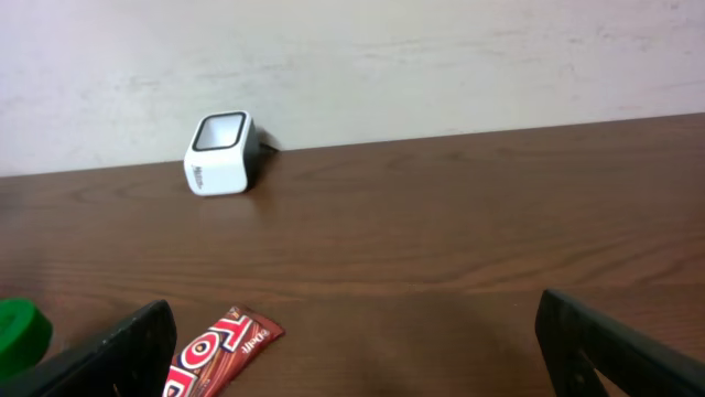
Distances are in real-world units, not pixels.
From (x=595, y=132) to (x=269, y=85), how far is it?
0.50 metres

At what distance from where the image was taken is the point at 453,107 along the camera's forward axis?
0.54 meters

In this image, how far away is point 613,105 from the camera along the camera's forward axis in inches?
20.68

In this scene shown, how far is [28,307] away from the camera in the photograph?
0.24 meters

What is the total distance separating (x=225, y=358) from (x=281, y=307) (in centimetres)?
6.9

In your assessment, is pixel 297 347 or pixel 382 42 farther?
pixel 382 42

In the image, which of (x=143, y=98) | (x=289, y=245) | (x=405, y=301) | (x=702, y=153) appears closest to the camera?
(x=405, y=301)

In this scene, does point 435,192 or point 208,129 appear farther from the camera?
point 208,129

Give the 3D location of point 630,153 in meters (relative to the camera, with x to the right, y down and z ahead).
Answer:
(0.373, -0.057, 0.469)

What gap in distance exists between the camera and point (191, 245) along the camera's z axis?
417 millimetres

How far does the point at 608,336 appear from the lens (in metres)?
0.07

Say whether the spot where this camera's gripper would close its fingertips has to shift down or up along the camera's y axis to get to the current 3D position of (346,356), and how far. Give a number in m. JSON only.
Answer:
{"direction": "down", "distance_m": 0.087}

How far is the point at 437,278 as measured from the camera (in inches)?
12.89

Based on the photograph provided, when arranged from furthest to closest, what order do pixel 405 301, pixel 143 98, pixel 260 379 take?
pixel 143 98, pixel 405 301, pixel 260 379

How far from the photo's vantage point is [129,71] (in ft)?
1.84

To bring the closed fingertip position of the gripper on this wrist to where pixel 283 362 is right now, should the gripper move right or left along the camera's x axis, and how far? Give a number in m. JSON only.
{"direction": "left", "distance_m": 0.050}

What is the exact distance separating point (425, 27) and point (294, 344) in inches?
17.07

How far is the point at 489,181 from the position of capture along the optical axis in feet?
1.49

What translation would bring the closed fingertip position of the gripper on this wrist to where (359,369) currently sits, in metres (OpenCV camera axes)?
(0.008, 0.092, 0.166)

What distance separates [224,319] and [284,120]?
36.4cm

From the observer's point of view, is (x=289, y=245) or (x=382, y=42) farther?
(x=382, y=42)

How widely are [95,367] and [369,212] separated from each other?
372 mm

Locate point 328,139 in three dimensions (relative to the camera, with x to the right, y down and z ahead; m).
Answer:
(-0.034, -0.094, 0.587)

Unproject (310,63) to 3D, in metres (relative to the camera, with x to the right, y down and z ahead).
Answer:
(-0.058, -0.198, 0.528)

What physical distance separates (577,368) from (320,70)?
51.5 centimetres

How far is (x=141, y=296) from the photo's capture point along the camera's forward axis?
353mm

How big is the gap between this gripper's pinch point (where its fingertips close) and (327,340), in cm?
20.7
